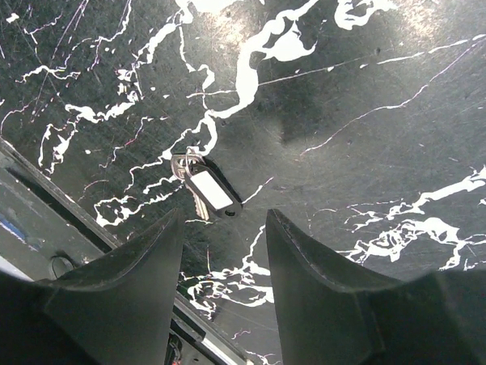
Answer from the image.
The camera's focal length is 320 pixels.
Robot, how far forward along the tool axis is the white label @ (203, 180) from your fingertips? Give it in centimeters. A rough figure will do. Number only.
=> 5
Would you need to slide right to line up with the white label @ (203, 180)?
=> Nope
